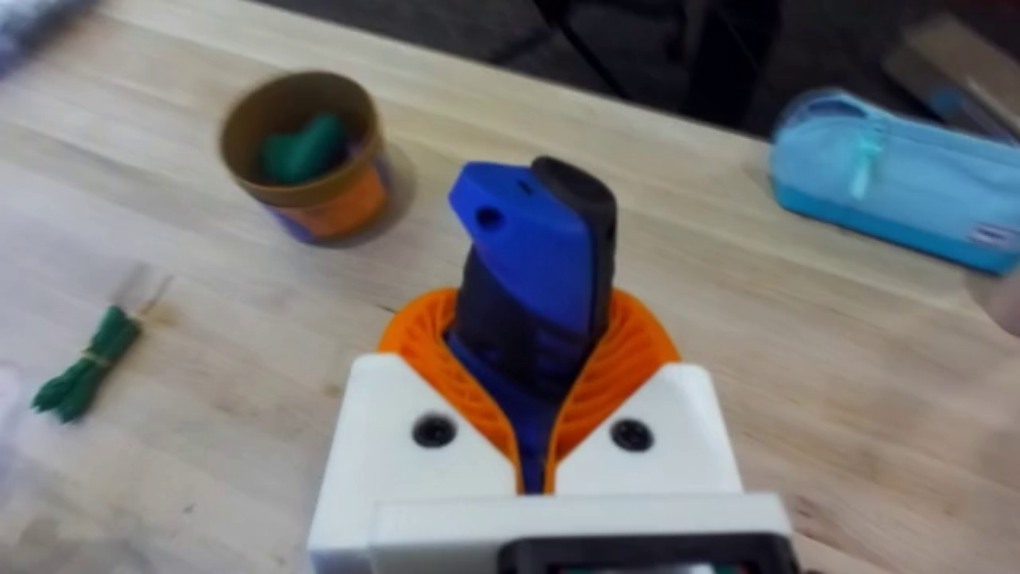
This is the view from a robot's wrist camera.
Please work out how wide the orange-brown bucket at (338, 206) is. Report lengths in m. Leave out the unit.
0.128
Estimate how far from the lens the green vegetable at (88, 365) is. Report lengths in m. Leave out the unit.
0.493
